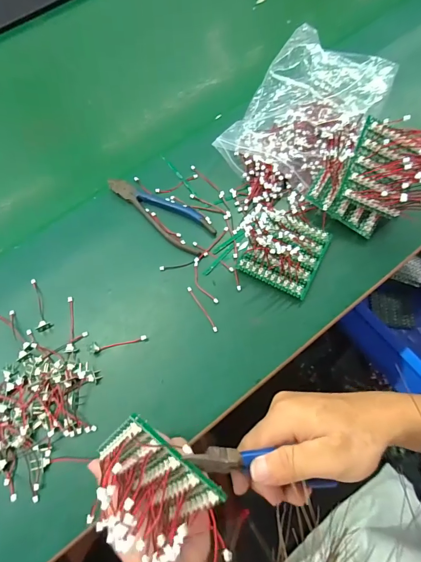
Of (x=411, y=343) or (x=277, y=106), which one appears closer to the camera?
(x=277, y=106)

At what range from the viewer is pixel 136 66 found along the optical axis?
67.4cm

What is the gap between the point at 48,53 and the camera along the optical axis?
0.591 m

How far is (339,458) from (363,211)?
273 mm

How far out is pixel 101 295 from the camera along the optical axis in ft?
1.282

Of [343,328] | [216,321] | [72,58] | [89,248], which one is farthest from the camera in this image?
[343,328]

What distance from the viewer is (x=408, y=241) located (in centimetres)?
40.0

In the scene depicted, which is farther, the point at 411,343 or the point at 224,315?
the point at 411,343

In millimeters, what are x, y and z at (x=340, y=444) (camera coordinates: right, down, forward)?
(89, 112, 237)

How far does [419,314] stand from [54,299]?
716mm

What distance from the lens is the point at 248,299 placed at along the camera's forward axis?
38.1 cm

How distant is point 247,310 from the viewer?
1.238ft

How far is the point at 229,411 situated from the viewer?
34.0 centimetres

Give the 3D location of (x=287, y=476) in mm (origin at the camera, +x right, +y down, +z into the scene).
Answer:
(53, 134, 237)

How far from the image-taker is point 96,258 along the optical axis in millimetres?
405

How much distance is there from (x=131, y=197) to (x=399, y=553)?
46.4 centimetres

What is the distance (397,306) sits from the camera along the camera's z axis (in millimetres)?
746

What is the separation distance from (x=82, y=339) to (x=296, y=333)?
0.230m

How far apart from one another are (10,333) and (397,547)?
1.468 ft

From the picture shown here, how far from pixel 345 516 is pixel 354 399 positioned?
25.7 cm

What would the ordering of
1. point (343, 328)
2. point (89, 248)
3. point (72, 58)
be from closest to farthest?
point (89, 248), point (72, 58), point (343, 328)

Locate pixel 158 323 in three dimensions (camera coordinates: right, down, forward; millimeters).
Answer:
(-56, 46, 376)

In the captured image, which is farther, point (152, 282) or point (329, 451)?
point (152, 282)
